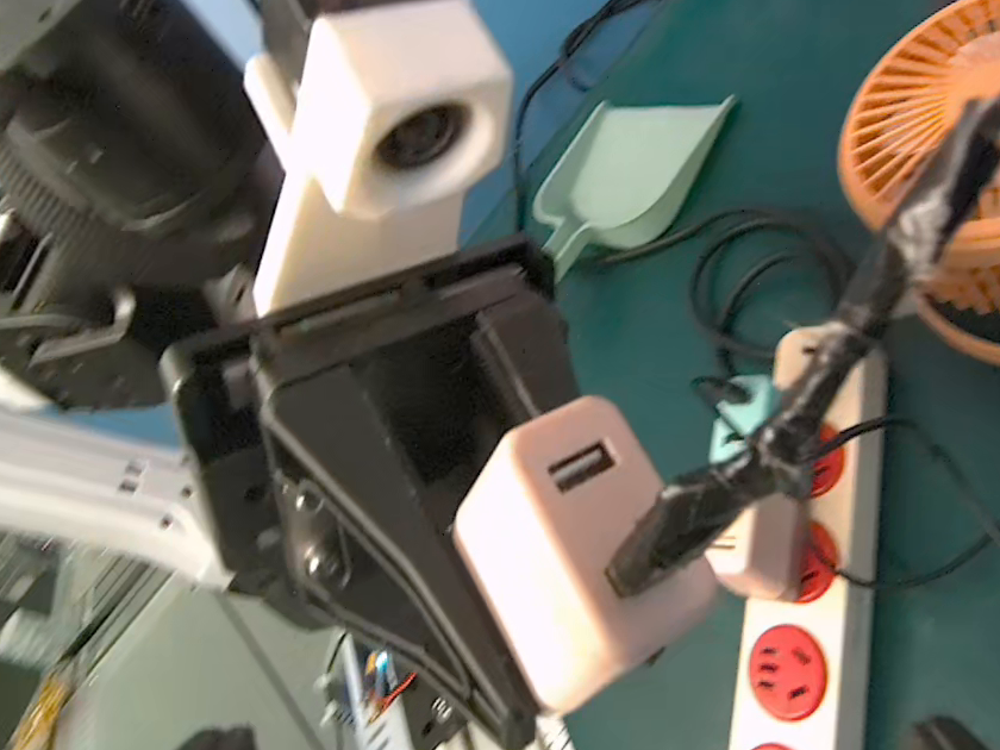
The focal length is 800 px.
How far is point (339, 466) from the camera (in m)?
0.154
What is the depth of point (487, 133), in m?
0.147
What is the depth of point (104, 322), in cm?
25.7
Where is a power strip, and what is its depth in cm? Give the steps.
Position in the image: (804, 673)
Edge pixels: (736, 690), (865, 699)
Apparent span = sqrt((865 - 736)^2 + (699 - 690)^2) = 129 px
True span ≈ 5.3 cm
Distance = focal length * true span / apparent span = 800 * 5.3 / 129 = 32.9 cm
